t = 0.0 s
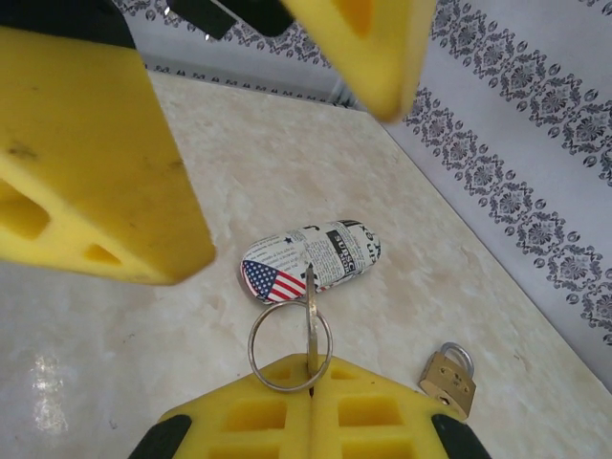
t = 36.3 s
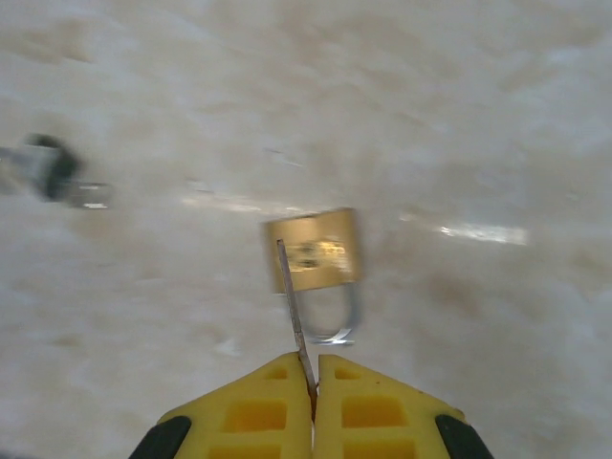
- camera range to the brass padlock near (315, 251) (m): 0.197
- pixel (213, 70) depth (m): 0.217
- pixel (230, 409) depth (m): 0.068
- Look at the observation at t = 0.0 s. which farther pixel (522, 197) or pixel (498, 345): pixel (522, 197)
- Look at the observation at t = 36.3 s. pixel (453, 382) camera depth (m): 0.205
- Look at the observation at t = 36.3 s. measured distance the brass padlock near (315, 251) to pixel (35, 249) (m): 0.188
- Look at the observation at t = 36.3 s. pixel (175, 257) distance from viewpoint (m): 0.228
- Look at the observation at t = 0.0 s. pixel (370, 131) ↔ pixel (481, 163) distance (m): 0.204
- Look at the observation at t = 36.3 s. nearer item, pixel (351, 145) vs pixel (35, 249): pixel (351, 145)
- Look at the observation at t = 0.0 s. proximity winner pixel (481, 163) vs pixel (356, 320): pixel (356, 320)
